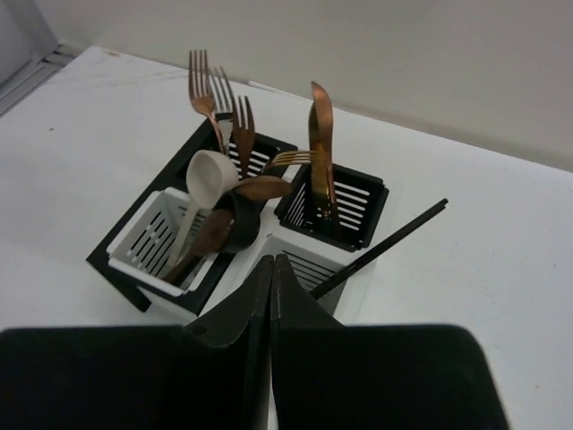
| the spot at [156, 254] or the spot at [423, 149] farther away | The spot at [423, 149] |
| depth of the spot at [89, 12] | 24.3 inches |
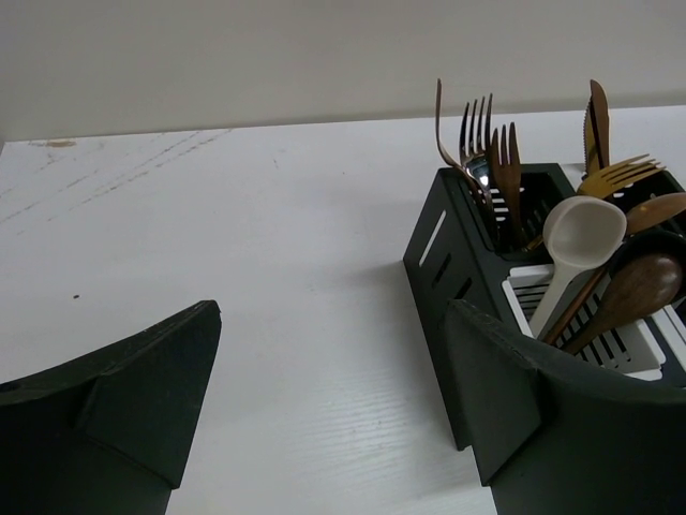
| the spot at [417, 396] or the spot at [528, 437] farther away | The spot at [417, 396] |
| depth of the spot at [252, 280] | 15.8 inches |
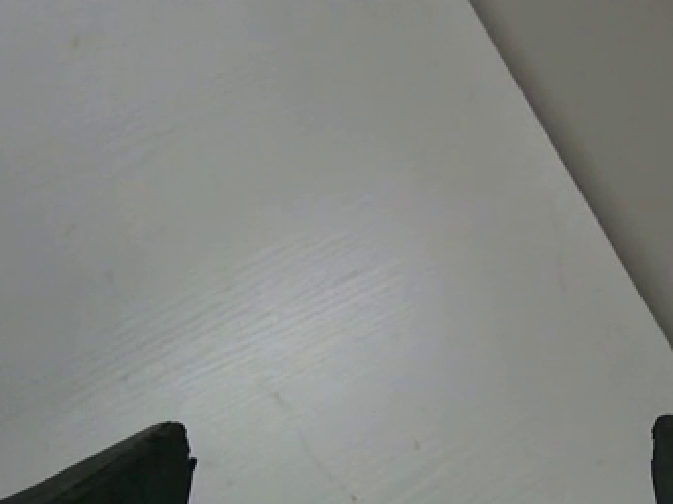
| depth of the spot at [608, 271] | 15.8 inches |
